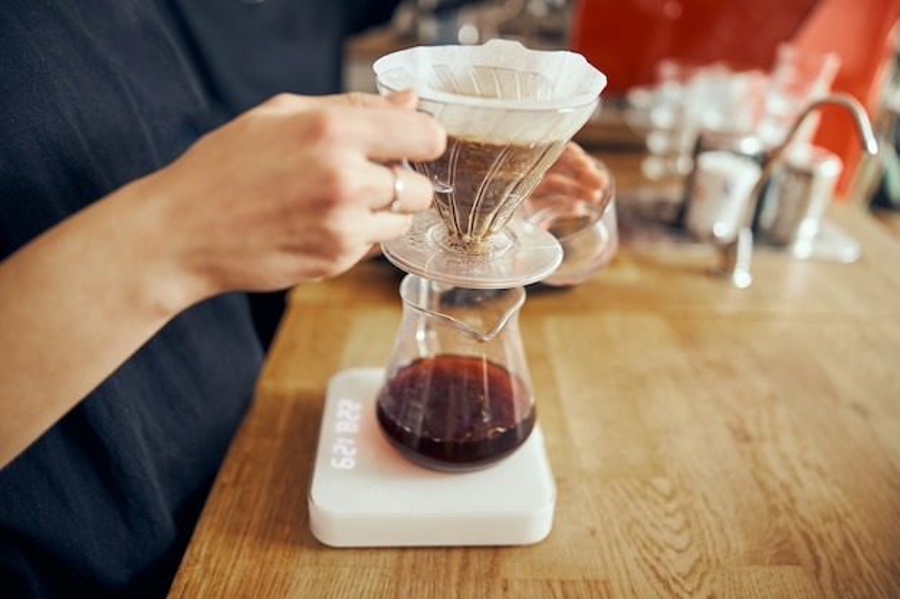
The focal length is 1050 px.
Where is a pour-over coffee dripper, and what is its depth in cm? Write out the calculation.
Pixel: (489, 155)
Endpoints: (466, 285), (506, 40)
Size in the image = sqrt((506 - 466)**2 + (285 - 40)**2) = 248 px
True size ~ 12.5 cm
Depth = focal length * true size / size in the image = 1050 * 12.5 / 248 = 52.9 cm
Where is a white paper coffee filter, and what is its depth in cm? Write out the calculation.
Pixel: (498, 88)
Endpoints: (377, 73), (598, 99)
Size in the image = sqrt((598 - 377)**2 + (99 - 73)**2) = 223 px
True size ~ 11.3 cm
Depth = focal length * true size / size in the image = 1050 * 11.3 / 223 = 53.2 cm
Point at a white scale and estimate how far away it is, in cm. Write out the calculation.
Pixel: (416, 491)
Endpoints: (318, 460), (551, 520)
Size in the image = sqrt((551 - 318)**2 + (520 - 460)**2) = 241 px
True size ~ 13.3 cm
Depth = focal length * true size / size in the image = 1050 * 13.3 / 241 = 57.9 cm
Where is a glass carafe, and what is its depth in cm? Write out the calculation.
Pixel: (456, 377)
Endpoints: (455, 470), (459, 288)
Size in the image = sqrt((459 - 455)**2 + (470 - 288)**2) = 182 px
True size ~ 10.5 cm
Depth = focal length * true size / size in the image = 1050 * 10.5 / 182 = 60.6 cm
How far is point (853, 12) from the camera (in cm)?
110.5
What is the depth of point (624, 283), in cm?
87.2
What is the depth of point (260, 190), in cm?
46.6
